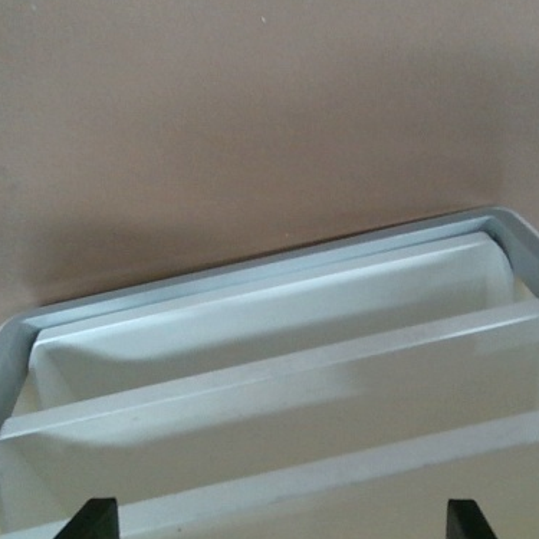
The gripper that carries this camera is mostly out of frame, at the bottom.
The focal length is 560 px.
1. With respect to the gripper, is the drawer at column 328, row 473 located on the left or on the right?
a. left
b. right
b
